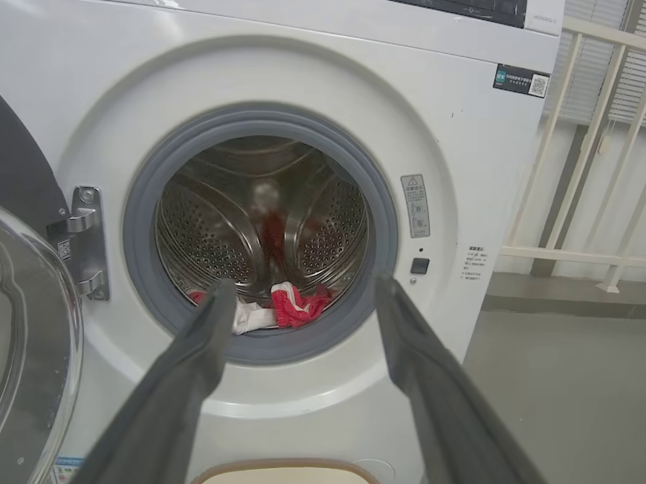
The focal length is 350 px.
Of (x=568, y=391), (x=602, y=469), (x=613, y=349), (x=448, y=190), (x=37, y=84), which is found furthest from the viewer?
(x=613, y=349)

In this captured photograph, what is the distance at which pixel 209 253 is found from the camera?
0.81m

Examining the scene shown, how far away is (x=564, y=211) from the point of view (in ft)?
5.08

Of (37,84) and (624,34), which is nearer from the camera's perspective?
(37,84)

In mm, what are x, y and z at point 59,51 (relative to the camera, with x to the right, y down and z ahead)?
(-257, -187, 328)

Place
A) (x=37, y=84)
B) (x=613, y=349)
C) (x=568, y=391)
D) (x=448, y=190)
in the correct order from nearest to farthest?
(x=37, y=84)
(x=448, y=190)
(x=568, y=391)
(x=613, y=349)

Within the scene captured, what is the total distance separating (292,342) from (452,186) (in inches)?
11.81

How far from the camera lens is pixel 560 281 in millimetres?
1714

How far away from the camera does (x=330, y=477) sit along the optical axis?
53.7 centimetres

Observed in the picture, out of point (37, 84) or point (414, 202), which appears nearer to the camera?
point (37, 84)

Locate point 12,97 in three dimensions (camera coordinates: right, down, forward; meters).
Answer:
(-0.310, -0.146, 0.331)

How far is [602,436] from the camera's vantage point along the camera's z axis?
872mm

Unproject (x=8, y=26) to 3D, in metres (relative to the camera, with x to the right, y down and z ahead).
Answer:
(-0.300, -0.208, 0.314)

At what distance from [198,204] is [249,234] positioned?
0.13m

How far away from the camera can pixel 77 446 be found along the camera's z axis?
47.1 cm

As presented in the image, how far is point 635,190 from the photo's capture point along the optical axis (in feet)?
4.97

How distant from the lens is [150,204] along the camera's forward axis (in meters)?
0.40

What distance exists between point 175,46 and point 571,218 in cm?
175.9

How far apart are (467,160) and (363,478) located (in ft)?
1.59

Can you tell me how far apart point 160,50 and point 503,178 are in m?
0.41

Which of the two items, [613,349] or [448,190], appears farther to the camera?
[613,349]

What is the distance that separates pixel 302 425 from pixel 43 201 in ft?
1.45

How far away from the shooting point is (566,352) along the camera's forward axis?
1246 mm
